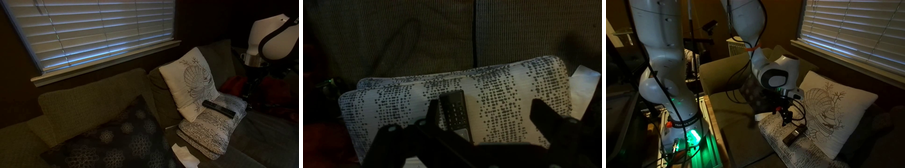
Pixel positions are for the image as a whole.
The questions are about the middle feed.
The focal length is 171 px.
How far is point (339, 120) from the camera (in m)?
0.562
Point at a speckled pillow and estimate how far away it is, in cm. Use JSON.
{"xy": [501, 97], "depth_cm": 35.7}
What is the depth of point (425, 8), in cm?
47.8
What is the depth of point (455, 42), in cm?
50.4
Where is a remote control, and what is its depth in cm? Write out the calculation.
Position in the image: (455, 115)
Edge pixels: (445, 120), (467, 116)
Size in the image = √((467 − 445)² + (120 − 116)²) = 22 px
True size ≈ 4.6 cm
Depth = focal length × true size / size in the image = 171 × 4.6 / 22 = 35.8 cm
